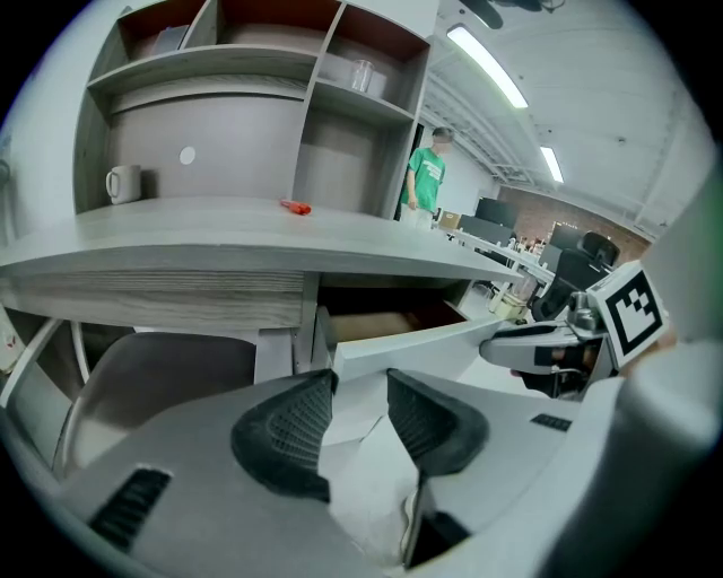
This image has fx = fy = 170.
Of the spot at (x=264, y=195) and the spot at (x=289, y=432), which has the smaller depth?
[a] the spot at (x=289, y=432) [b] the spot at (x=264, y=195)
[a]
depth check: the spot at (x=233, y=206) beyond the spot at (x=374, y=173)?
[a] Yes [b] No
[b]
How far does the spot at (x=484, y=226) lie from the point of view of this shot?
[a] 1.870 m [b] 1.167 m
[a]
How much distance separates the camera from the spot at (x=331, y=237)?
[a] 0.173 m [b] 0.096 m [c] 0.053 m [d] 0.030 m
[b]
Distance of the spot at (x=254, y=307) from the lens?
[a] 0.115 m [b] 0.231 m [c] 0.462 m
[a]
